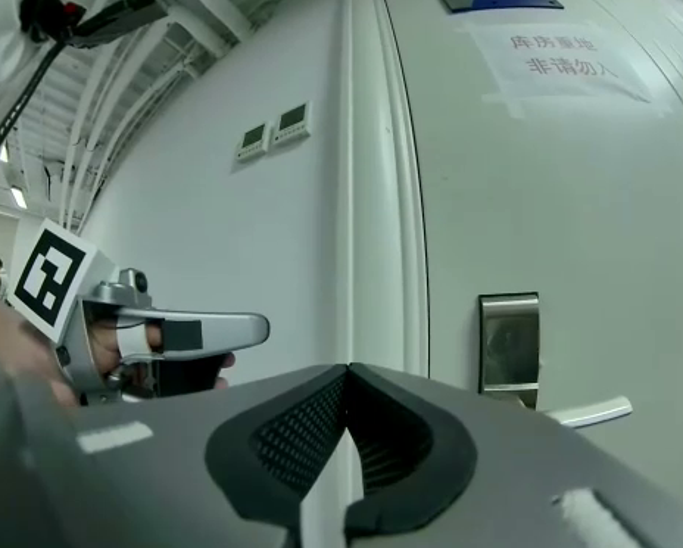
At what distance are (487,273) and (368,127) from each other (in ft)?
0.866

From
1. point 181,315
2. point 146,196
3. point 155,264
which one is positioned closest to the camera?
point 181,315

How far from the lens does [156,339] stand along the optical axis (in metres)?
0.115

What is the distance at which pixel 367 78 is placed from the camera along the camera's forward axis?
0.987 ft

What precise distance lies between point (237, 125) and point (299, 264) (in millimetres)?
455

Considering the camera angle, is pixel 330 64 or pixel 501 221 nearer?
pixel 501 221

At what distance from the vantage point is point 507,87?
0.218 m

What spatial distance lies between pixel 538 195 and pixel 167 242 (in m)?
0.860

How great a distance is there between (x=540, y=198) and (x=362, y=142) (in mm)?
251

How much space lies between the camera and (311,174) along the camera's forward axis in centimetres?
35.0

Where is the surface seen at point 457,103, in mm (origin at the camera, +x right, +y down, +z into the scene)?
(172, -252, 254)

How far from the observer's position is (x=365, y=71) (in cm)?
30.4

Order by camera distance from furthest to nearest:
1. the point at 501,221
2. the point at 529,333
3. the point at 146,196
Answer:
1. the point at 146,196
2. the point at 501,221
3. the point at 529,333

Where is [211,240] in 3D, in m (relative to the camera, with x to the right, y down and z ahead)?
(-0.295, -0.071, 0.460)

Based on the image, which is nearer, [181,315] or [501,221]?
[181,315]

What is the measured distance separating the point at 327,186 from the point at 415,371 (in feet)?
0.954

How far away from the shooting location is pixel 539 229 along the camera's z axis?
203 millimetres

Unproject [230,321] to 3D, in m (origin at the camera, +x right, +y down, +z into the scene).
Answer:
(-0.078, 0.034, 0.147)

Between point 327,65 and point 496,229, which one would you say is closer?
point 496,229

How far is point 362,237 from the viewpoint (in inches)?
10.98

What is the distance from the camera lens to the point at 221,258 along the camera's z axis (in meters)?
0.433

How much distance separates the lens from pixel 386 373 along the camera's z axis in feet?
0.322

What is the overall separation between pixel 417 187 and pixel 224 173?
1.496 ft
